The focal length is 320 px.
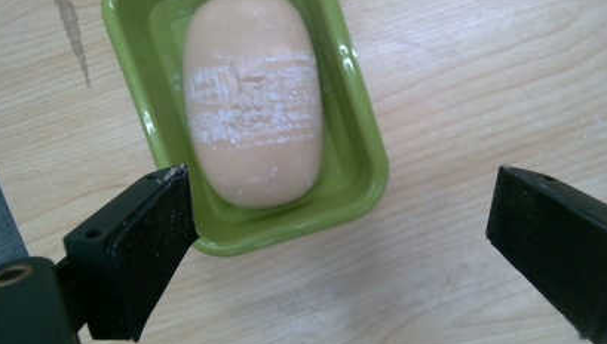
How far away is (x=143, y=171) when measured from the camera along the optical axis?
17.4cm

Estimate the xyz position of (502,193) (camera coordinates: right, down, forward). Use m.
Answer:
(0.056, 0.006, 0.089)

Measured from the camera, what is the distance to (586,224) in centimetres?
6.5

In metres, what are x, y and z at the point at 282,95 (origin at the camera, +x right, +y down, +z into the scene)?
(-0.008, -0.030, 0.128)

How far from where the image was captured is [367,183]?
132 mm

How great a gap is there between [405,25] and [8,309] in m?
0.171

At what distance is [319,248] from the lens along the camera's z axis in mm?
172

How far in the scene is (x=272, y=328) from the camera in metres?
0.178

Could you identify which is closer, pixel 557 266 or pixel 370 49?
pixel 557 266

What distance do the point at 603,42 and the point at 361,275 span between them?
162mm

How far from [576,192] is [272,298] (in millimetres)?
146

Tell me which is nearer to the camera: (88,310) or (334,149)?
(88,310)

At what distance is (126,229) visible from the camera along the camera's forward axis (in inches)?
2.54

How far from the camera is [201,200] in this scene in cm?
14.6

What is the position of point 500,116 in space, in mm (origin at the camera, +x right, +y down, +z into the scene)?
(98, -27, 157)

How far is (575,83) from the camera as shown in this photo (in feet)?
0.501

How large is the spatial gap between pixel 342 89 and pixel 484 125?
0.080 metres

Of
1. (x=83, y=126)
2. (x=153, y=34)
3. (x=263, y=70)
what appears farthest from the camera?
(x=83, y=126)

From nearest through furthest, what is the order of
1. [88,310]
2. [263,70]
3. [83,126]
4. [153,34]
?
[88,310]
[263,70]
[153,34]
[83,126]

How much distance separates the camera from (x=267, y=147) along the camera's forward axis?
0.426ft

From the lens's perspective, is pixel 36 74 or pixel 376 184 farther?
pixel 36 74

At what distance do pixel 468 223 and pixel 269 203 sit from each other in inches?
4.06

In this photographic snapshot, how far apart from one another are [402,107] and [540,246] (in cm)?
9.9
